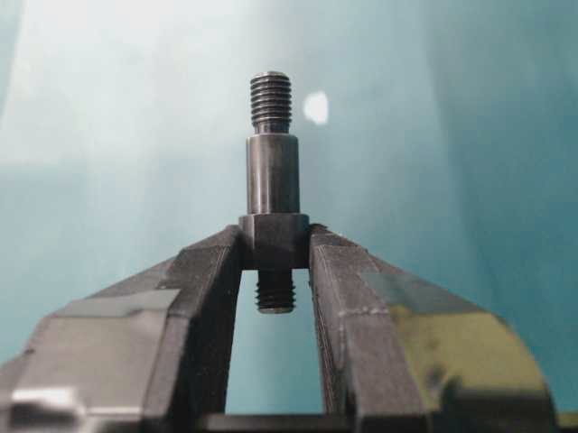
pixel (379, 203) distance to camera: 26.9 cm
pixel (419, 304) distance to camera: 9.5 cm
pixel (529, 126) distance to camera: 27.9 cm
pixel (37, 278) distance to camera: 27.2 cm
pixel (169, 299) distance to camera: 9.9 cm
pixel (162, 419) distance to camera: 7.8 cm
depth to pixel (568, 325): 23.4 cm
